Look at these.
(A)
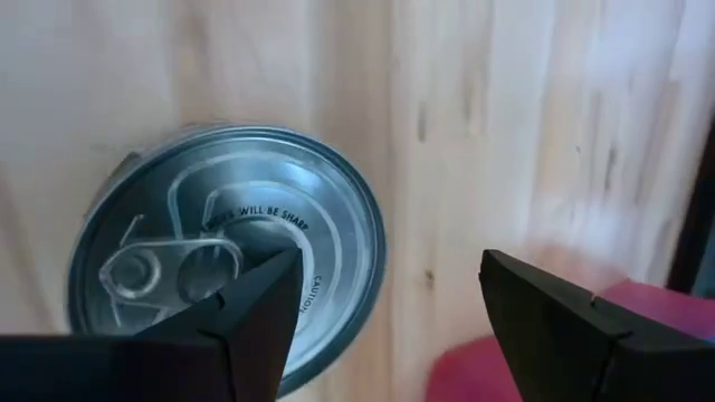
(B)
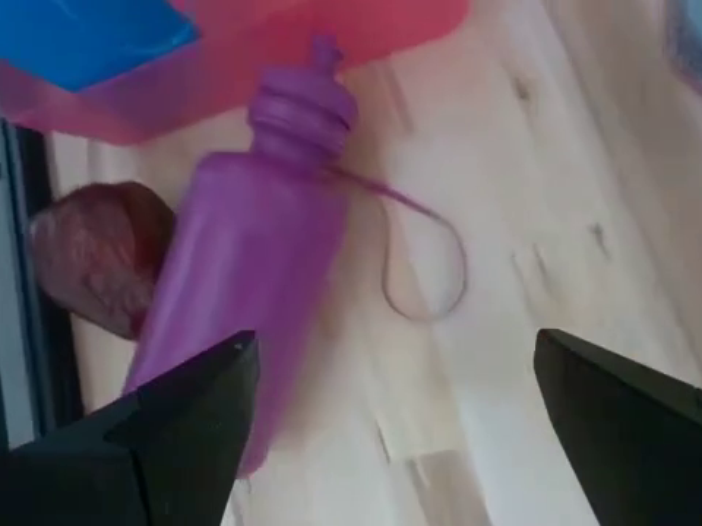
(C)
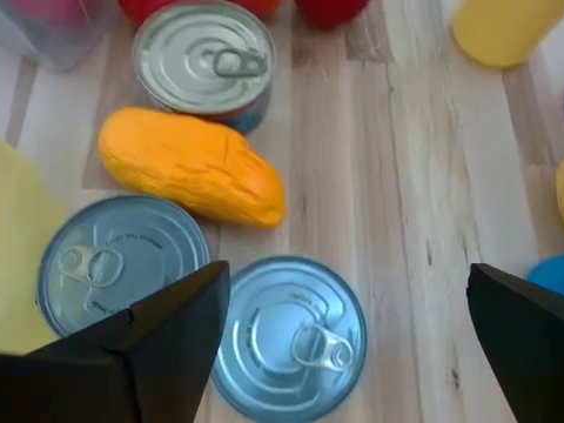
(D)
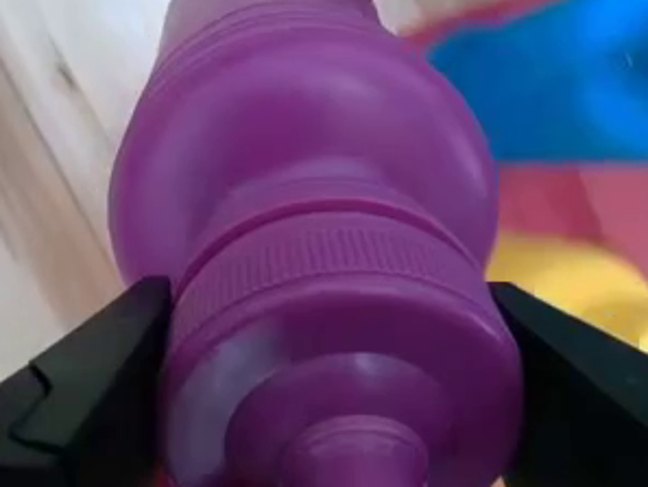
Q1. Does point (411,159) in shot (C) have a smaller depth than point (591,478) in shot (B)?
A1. no

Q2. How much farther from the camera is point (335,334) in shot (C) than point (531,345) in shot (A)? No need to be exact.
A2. 120 mm

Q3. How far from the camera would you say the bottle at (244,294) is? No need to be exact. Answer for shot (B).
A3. 191 mm

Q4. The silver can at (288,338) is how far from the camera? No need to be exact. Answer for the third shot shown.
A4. 199 mm

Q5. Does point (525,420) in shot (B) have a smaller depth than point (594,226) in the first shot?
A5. yes

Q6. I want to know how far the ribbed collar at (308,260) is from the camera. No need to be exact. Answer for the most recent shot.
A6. 81 mm

